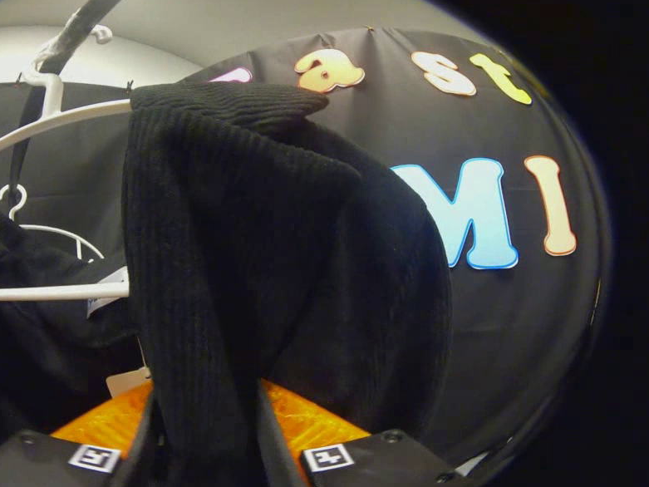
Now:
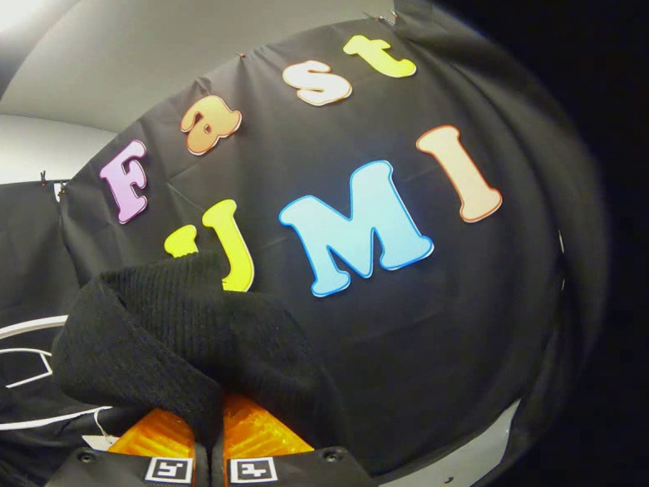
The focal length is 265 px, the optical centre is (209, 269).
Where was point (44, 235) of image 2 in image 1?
[114, 135]
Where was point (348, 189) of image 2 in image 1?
[458, 174]
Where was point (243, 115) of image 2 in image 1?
[366, 73]
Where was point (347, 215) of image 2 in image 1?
[451, 197]
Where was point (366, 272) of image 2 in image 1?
[450, 259]
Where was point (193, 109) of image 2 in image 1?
[311, 55]
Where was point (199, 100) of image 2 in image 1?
[319, 50]
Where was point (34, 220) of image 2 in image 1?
[108, 120]
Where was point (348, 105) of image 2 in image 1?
[471, 102]
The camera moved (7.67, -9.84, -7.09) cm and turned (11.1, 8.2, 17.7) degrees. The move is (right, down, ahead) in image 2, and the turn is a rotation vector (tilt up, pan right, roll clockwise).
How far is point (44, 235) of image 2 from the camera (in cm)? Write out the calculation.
Same point in image 1: (114, 135)
Lens distortion: too large to triangulate
Depth by eye ≈ 109.3 cm
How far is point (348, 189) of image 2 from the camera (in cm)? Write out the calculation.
Same point in image 1: (458, 174)
Lens distortion: too large to triangulate
Depth by eye ≈ 57.3 cm
